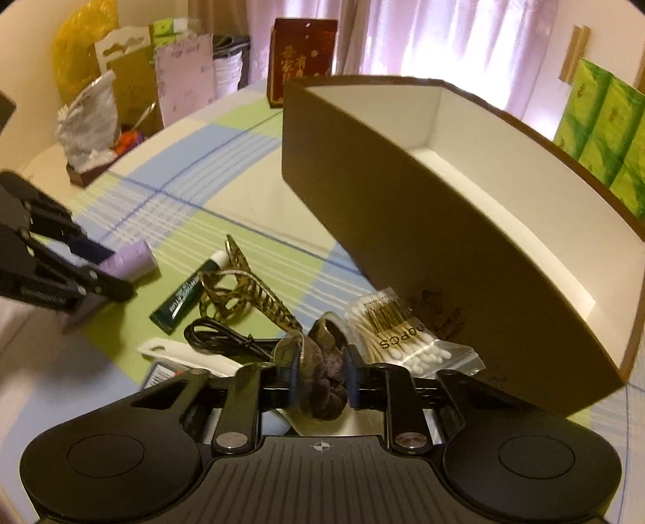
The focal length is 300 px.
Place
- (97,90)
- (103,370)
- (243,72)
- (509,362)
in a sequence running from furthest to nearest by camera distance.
(243,72) > (97,90) > (103,370) > (509,362)

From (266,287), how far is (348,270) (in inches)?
2.95

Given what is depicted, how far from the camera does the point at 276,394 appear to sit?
0.084m

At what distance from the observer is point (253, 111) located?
467 millimetres

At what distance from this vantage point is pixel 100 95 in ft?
2.349

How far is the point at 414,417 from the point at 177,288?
206 mm

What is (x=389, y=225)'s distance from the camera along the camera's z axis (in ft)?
0.664

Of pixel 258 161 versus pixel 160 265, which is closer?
pixel 160 265

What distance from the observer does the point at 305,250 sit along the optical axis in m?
0.271

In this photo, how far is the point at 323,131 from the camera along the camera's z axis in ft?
0.751

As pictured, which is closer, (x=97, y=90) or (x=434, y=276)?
(x=434, y=276)

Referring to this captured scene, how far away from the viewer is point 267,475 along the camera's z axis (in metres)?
0.045

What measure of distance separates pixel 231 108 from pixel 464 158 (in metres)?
0.391

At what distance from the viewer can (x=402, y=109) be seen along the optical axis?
0.351 meters

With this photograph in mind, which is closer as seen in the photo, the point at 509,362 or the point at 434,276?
the point at 509,362

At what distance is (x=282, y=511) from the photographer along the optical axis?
0.036 metres

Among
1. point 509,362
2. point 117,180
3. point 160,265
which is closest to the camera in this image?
point 509,362

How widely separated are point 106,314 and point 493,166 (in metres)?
0.454

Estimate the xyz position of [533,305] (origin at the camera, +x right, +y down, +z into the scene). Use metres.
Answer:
(0.101, 0.019, 0.120)

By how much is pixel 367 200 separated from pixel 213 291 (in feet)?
0.434

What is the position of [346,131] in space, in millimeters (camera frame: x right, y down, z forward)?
(17, -94, 204)

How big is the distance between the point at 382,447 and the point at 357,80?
13.19 inches

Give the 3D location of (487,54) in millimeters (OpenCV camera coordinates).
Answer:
(691, -887, 927)
